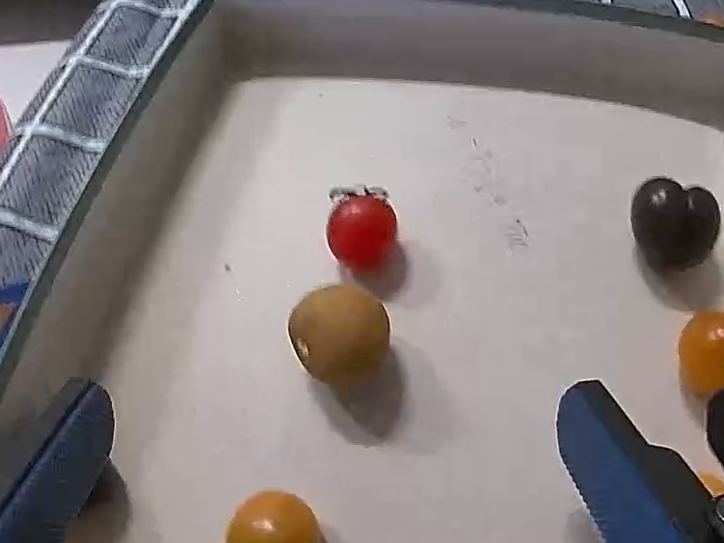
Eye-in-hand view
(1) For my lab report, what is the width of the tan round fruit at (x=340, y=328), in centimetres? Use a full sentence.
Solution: The breadth of the tan round fruit at (x=340, y=328) is about 2.4 cm.
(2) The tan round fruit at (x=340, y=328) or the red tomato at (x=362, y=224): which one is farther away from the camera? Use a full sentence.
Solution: Comparing how far the tan round fruit at (x=340, y=328) and the red tomato at (x=362, y=224) are from the camera, the farther is the red tomato.
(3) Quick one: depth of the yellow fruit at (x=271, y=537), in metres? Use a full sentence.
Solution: Measured from the camera, the yellow fruit at (x=271, y=537) is 0.115 m away.
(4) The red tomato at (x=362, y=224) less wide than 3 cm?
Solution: yes
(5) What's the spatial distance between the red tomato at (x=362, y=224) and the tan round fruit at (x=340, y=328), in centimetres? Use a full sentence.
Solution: In the real scene, the red tomato at (x=362, y=224) and the tan round fruit at (x=340, y=328) are separated by 3.4 cm, point to point.
